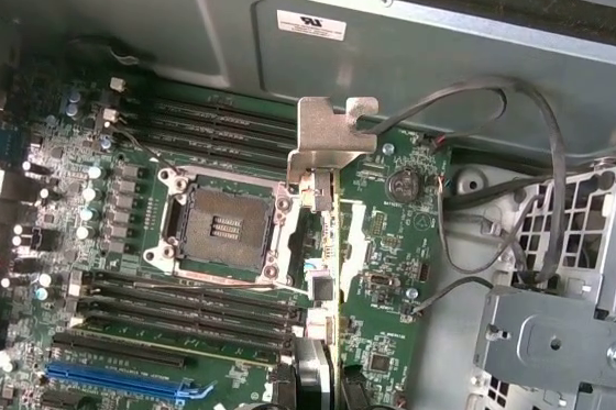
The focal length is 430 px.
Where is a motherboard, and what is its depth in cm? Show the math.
Location: (168, 272)
Endpoints: (1, 282), (421, 332)
Size in pixels = sqrt((421 - 1)^2 + (332 - 282)^2) = 423 px
Physical size: about 28.5 cm
Distance = focal length * physical size / size in pixels = 430 * 28.5 / 423 = 29.0 cm
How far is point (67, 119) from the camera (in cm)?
29.2
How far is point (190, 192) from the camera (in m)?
0.293
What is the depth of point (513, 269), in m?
0.307
